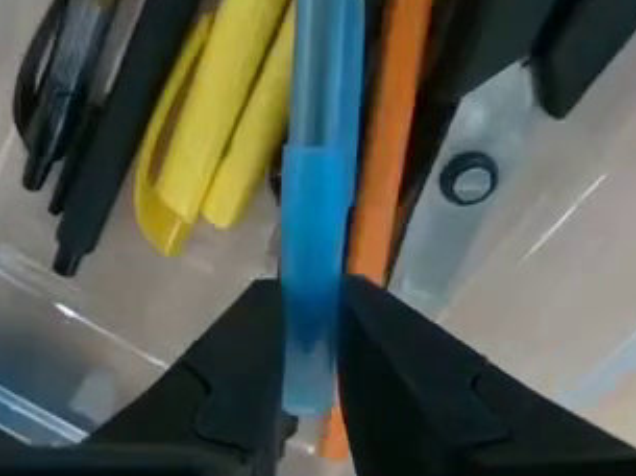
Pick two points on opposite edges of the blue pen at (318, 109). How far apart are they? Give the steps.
Real size ≈ 1.1 cm
Opposite edges: (291, 108), (360, 112)
Size in pixels = √((360 - 291)² + (112 - 108)²) = 69 px
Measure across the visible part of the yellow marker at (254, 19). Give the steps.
Real size ≈ 1.1 cm
Opposite edges: (221, 6), (275, 27)
Size in pixels = √((275 - 221)² + (27 - 6)²) = 58 px
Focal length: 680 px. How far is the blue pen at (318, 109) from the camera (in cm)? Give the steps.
Depth = focal length × real size / size in pixels = 680 × 1.1 / 69 = 10.8 cm
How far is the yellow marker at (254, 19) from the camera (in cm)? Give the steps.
Depth = focal length × real size / size in pixels = 680 × 1.1 / 58 = 12.9 cm
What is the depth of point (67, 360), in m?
0.18
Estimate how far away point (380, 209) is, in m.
0.13
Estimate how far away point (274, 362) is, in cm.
7.5
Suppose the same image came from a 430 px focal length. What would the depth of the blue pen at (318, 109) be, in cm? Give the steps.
Depth = focal length × real size / size in pixels = 430 × 1.1 / 69 = 6.9 cm
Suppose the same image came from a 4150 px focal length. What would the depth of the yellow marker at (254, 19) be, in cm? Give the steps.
Depth = focal length × real size / size in pixels = 4150 × 1.1 / 58 = 78.7 cm
